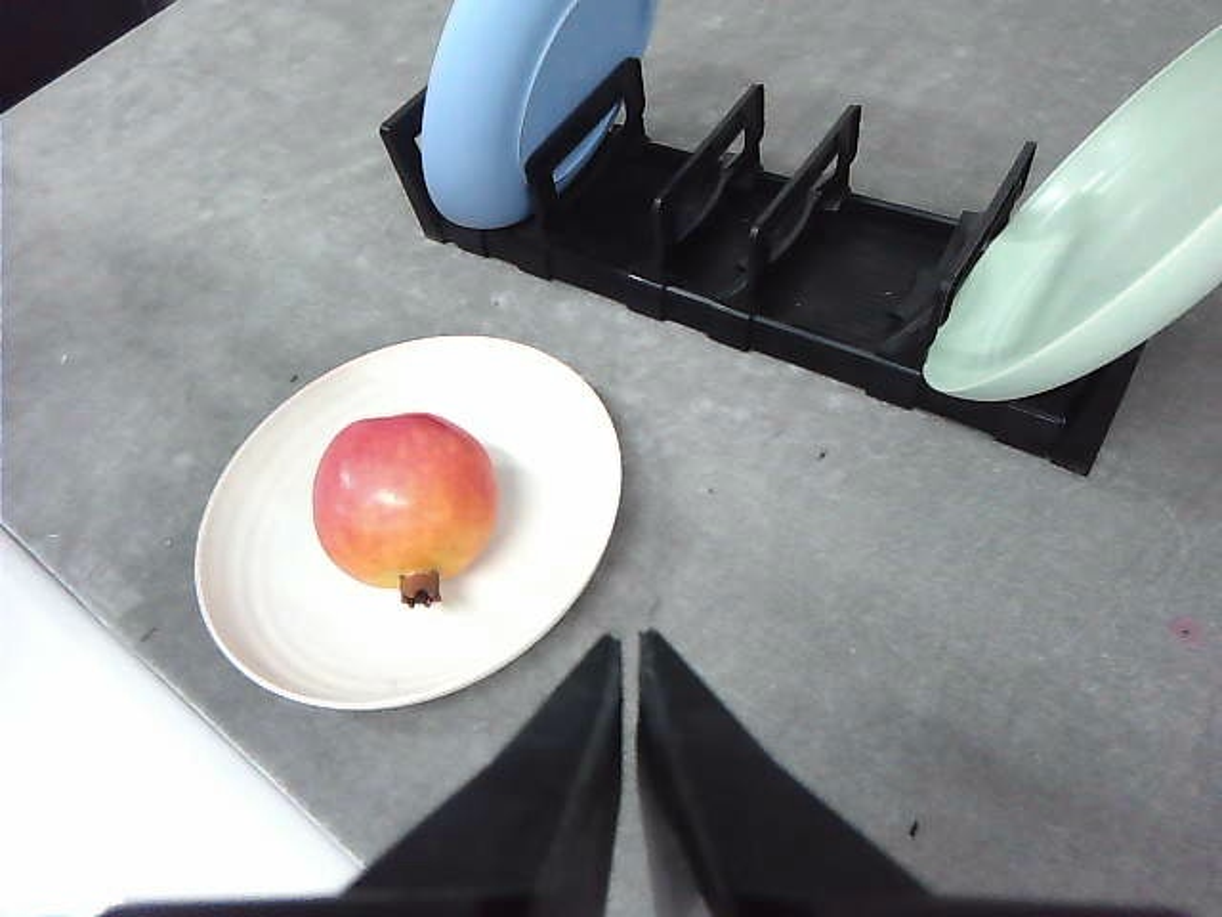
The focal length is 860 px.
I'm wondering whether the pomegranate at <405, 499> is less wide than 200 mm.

Yes

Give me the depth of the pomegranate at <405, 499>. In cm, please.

34.2

